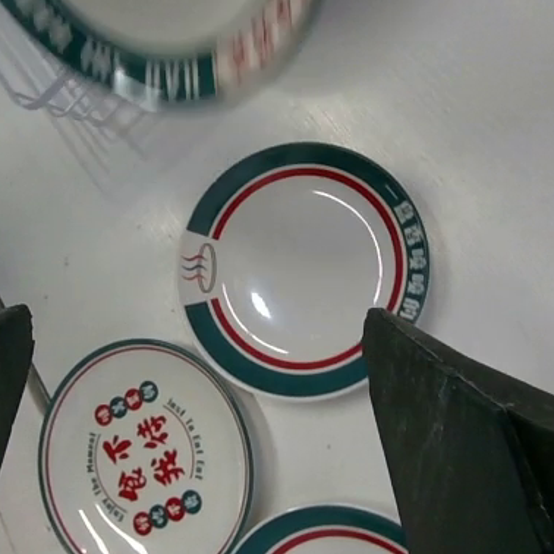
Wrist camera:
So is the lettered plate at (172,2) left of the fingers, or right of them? left
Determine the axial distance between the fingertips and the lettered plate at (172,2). 0.199 m
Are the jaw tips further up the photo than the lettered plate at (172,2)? no
